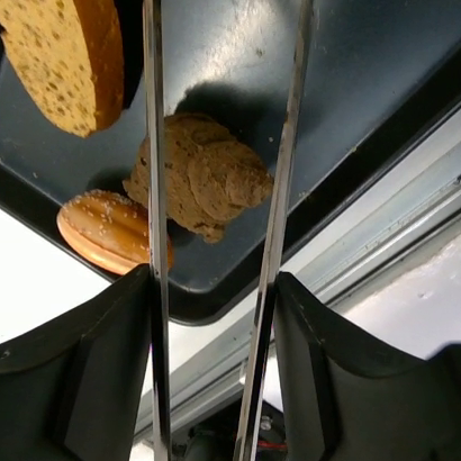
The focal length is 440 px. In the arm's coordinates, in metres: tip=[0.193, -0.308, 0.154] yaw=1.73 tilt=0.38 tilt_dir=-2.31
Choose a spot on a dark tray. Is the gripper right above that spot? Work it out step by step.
Dark tray: at (418, 28)
Going straight down, the gripper lands at: (257, 178)
Offset right in the image ≈ 0.065 m
Offset up in the image ≈ 0.058 m
Image right, in the arm's axes = (cos(yaw), sin(yaw)) = (cos(1.73), sin(1.73)) = (-0.159, 0.987)
Image up, in the arm's axes = (-sin(yaw), cos(yaw)) = (-0.987, -0.159)
Move = offset right × image right + offset up × image up = 0.065 × (-0.159, 0.987) + 0.058 × (-0.987, -0.159) = (-0.068, 0.055) m
New position = tip + move = (0.193, -0.308) + (-0.068, 0.055) = (0.125, -0.253) m
Distance to move = √((-0.068)² + 0.055²) = 0.087 m
Lined up (within 0.02 m)? 0.087 ≥ 0.02, so no
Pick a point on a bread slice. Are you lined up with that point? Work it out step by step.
Bread slice: at (52, 3)
Going straight down, the gripper lands at: (257, 178)
Offset right in the image ≈ -0.102 m
Offset up in the image ≈ 0.071 m
Image right, in the arm's axes = (cos(yaw), sin(yaw)) = (cos(1.73), sin(1.73)) = (-0.159, 0.987)
Image up, in the arm's axes = (-sin(yaw), cos(yaw)) = (-0.987, -0.159)
Move = offset right × image right + offset up × image up = -0.102 × (-0.159, 0.987) + 0.071 × (-0.987, -0.159) = (-0.054, -0.112) m
New position = tip + move = (0.193, -0.308) + (-0.054, -0.112) = (0.139, -0.420) m
Distance to move = √((-0.054)² + (-0.112)²) = 0.124 m
Lined up (within 0.02 m)? 0.124 ≥ 0.02, so no
